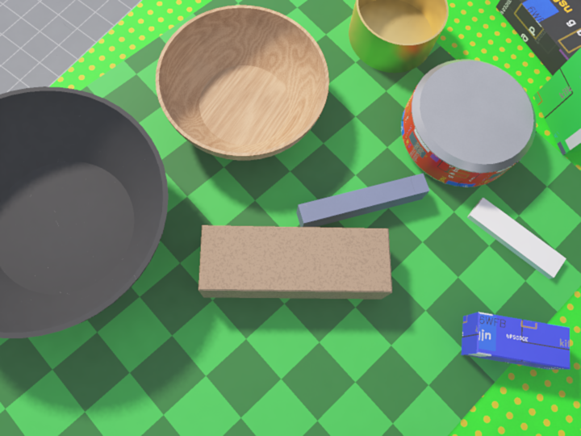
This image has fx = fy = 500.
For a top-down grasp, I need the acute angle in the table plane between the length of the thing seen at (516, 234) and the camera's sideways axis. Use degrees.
39

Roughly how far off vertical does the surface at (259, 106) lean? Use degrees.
90

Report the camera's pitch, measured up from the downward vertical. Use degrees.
18

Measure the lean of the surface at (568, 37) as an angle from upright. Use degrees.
90

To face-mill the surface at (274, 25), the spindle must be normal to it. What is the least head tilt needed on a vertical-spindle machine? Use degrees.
73

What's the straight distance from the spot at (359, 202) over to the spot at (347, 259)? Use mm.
44

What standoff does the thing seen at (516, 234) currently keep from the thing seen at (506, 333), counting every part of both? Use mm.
35

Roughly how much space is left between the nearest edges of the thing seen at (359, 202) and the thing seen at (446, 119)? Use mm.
8

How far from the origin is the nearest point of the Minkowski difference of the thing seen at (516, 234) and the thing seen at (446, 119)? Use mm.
9

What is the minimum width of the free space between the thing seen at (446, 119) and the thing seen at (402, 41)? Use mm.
18

